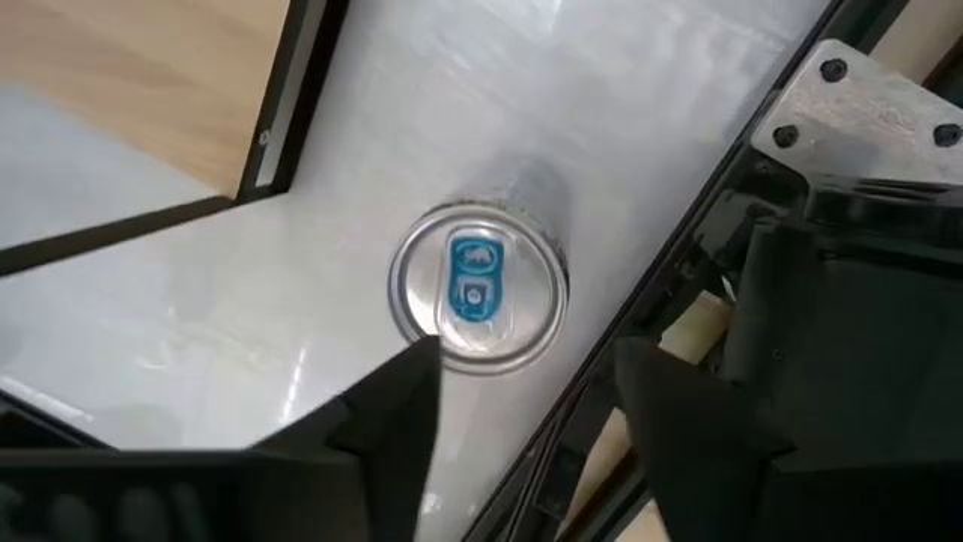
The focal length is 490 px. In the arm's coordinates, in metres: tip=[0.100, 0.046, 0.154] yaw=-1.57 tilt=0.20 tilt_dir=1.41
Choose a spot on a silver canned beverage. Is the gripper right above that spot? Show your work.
Silver canned beverage: pixel (479, 271)
Where the gripper would land: (545, 310)
Offset right in the image ≈ -0.018 m
Offset up in the image ≈ 0.011 m
Image right, in the arm's axes = (cos(yaw), sin(yaw)) = (cos(-1.57), sin(-1.57)) = (0.001, -1.000)
Image up, in the arm's axes = (-sin(yaw), cos(yaw)) = (1.000, 0.001)
Move = offset right × image right + offset up × image up = -0.018 × (0.001, -1.000) + 0.011 × (1.000, 0.001) = (0.011, 0.018) m
Target = tip + move = (0.100, 0.046) + (0.011, 0.018) = (0.111, 0.064) m
Distance to move = √(0.011² + 0.018²) = 0.021 m
Lined up (within 0.02 m)? 0.021 ≥ 0.02, so no
